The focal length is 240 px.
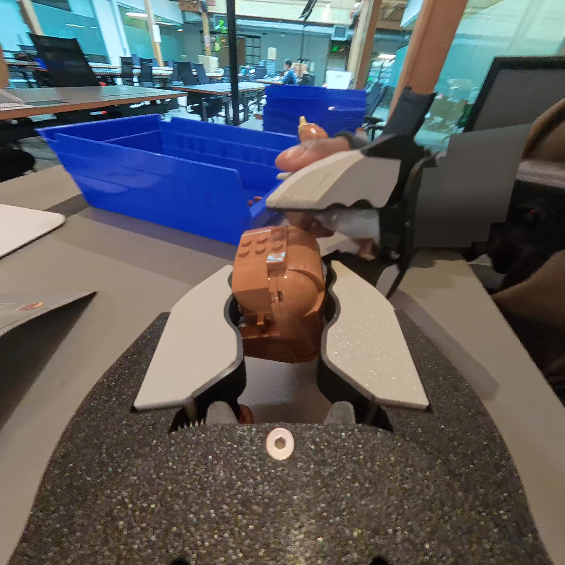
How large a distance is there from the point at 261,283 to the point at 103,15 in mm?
8220

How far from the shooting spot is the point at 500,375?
203 mm

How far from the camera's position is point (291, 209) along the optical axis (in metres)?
0.11

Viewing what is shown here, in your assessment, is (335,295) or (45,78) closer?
(335,295)

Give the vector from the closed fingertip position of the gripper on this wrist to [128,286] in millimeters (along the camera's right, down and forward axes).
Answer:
(-161, 14, 105)

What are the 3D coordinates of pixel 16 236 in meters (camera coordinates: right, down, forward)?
(-0.326, -0.056, 0.290)

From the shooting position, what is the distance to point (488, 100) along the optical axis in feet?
2.20

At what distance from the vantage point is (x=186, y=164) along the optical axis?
253 mm

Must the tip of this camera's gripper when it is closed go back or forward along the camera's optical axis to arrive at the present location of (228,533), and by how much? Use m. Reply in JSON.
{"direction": "back", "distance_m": 0.105}

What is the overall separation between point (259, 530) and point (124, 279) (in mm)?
278

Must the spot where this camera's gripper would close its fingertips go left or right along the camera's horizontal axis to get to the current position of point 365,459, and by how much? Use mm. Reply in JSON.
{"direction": "right", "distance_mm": 18}

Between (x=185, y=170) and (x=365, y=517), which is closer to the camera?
(x=365, y=517)

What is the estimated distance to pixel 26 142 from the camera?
2985 millimetres

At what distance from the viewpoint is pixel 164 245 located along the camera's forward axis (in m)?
0.31

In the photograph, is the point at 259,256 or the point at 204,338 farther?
the point at 259,256

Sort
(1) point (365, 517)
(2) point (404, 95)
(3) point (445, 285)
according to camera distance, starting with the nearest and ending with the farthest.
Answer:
(1) point (365, 517) → (3) point (445, 285) → (2) point (404, 95)

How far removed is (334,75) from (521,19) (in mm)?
3031

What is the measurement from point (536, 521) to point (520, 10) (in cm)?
478.7

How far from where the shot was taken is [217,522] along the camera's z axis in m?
0.04

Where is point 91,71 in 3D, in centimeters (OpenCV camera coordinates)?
(-187.9, -207.3, 233.4)

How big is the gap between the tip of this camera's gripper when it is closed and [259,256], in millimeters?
41

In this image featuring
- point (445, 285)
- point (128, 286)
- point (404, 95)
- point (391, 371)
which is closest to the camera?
point (391, 371)

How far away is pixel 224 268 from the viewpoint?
11.8 centimetres

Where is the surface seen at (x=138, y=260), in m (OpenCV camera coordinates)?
(-0.171, -0.026, 0.282)

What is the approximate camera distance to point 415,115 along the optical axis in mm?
826

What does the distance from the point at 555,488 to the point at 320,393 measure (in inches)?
5.92

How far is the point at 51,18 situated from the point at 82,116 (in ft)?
18.10
